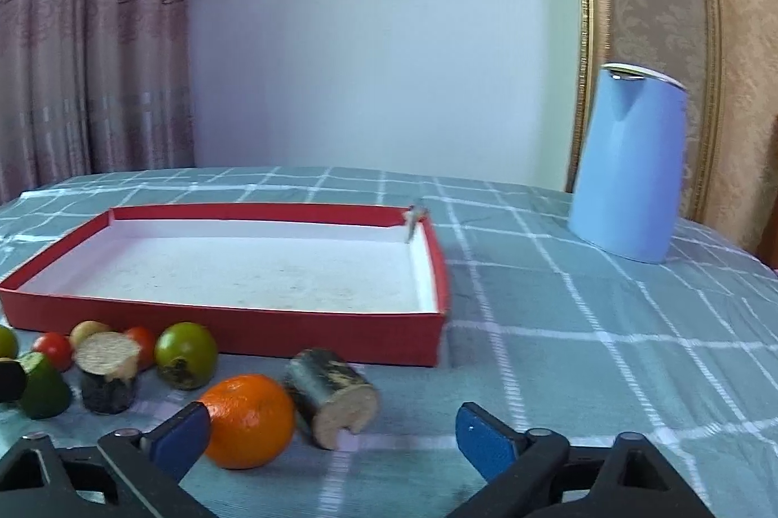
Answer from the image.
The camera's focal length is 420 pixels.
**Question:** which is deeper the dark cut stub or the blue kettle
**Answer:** The blue kettle

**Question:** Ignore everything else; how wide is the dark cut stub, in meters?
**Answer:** 0.031 metres

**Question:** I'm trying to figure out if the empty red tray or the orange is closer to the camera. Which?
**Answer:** The orange

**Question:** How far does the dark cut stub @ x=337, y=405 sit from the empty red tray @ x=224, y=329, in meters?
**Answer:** 0.093 metres

